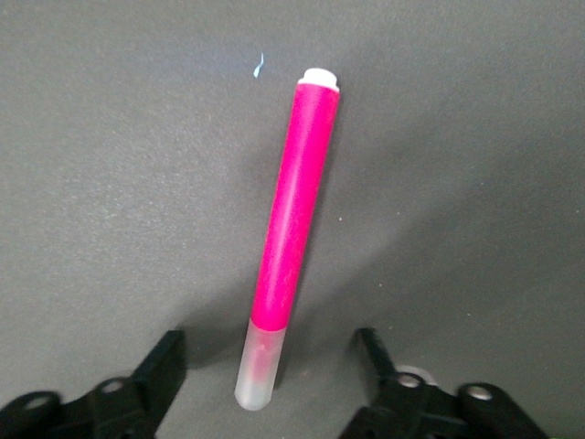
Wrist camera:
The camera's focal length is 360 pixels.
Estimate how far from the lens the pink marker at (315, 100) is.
5 inches
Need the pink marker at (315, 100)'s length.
6 inches
